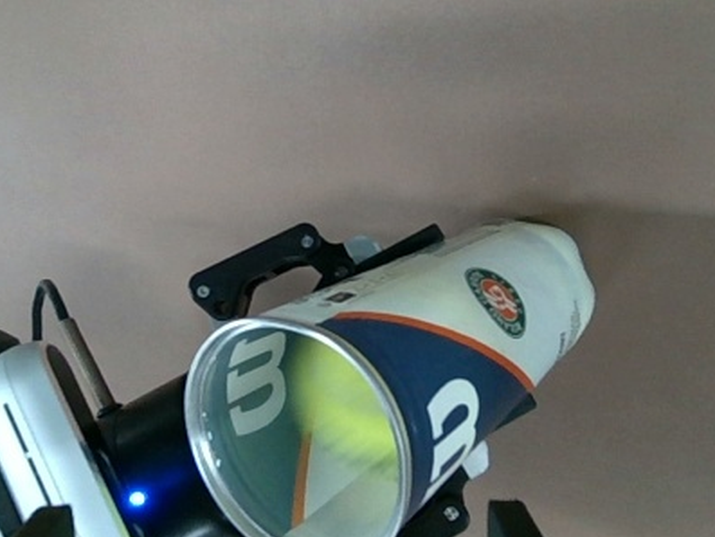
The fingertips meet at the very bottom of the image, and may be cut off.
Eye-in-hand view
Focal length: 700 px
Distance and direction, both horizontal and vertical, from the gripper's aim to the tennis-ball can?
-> Right: 1.4 cm / up: 0.7 cm
